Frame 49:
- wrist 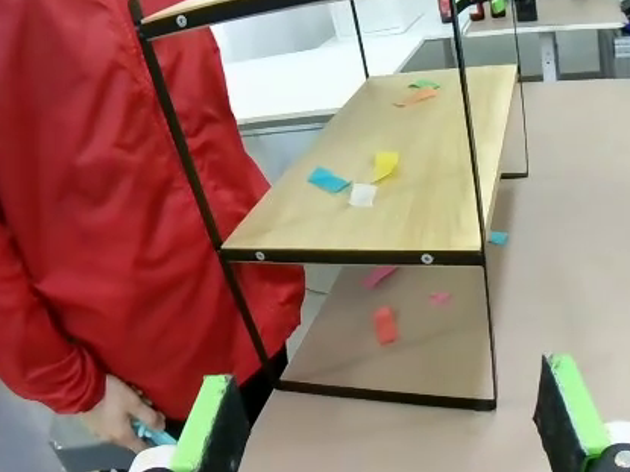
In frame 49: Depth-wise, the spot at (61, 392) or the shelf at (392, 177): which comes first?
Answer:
the shelf at (392, 177)
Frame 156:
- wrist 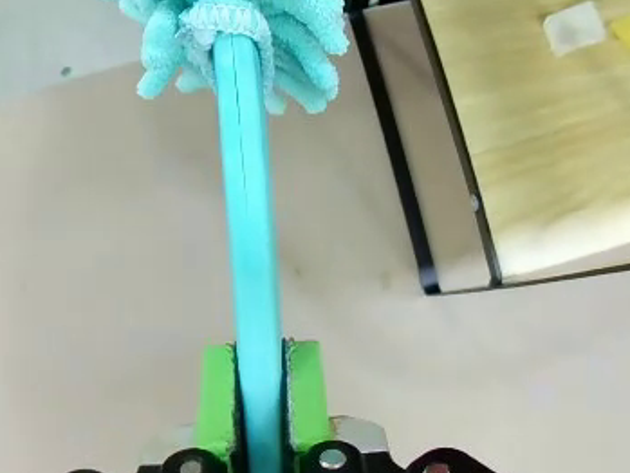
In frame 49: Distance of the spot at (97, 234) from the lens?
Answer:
~53.7 centimetres
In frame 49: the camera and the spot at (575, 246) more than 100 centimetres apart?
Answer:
no
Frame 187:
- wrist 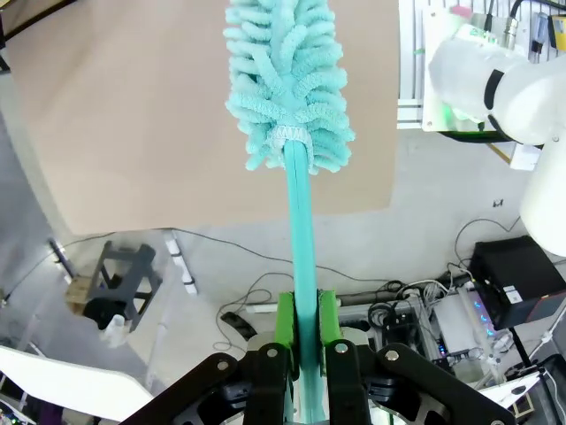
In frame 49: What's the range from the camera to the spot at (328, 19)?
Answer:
~225.1 centimetres
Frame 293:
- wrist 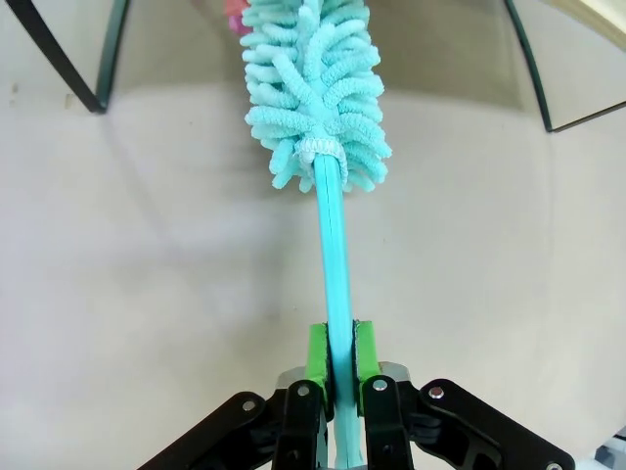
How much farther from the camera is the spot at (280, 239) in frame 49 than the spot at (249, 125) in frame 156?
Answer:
27.5 centimetres
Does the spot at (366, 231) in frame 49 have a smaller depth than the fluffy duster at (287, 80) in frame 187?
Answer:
no
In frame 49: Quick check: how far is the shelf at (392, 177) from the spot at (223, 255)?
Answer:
~15.2 centimetres
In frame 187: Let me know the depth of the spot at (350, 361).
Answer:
~9.5 centimetres
